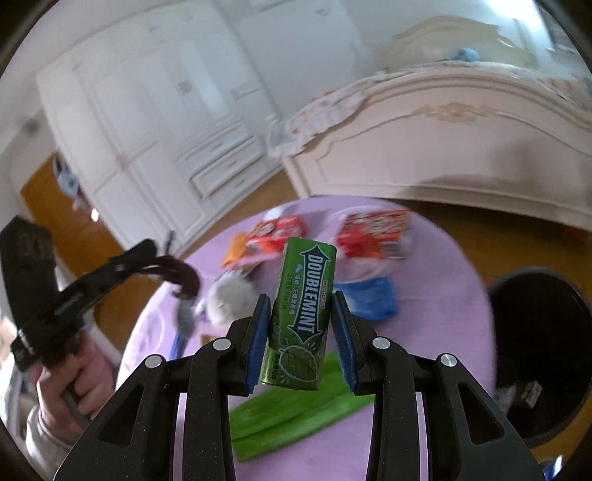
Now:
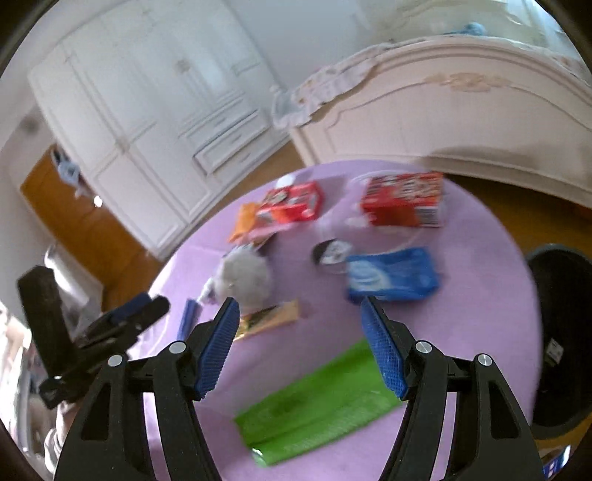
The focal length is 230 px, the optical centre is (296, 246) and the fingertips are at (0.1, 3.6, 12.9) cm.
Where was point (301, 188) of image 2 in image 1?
[287, 221]
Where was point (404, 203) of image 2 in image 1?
[372, 239]
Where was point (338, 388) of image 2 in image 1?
[309, 393]
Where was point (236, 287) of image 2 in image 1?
[226, 307]
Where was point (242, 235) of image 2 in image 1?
[232, 262]
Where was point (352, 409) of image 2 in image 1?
[319, 411]
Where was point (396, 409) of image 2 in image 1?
[357, 412]
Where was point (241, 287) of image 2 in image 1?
[230, 307]
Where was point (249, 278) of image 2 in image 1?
[237, 300]
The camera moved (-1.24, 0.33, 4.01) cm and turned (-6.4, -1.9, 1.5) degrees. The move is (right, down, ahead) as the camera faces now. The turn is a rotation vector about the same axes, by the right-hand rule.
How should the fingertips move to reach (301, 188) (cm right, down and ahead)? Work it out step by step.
Same point in image 1: (287, 221)
Lens distortion: small
Corrected for the turn = (287, 221) rotated by (6.4, 1.9, -1.5) degrees = (294, 195)
Parallax in x = 294 - 301 = -7 px, too small to triangulate
Depth by eye ≈ 31.7 cm
Right of the camera ≈ 0.7 cm
Down from the camera ≈ -8.3 cm
From the fingertips = (right, down, depth) - fingertips = (0.7, -8.3, 31.7) - (0.1, 3.6, 12.9) = (0.6, -11.9, 18.8) cm
Would the fingertips close on that exact spot? no
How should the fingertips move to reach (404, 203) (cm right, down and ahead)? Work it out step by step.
Same point in image 1: (372, 239)
Lens distortion: too large to triangulate
Depth by eye ≈ 20.1 cm
Right of the camera ≈ 10.4 cm
Down from the camera ≈ -4.2 cm
From the fingertips = (right, down, depth) - fingertips = (10.4, -4.2, 20.1) - (0.1, 3.6, 12.9) = (10.3, -7.8, 7.2) cm
Would the fingertips close on that exact spot? no
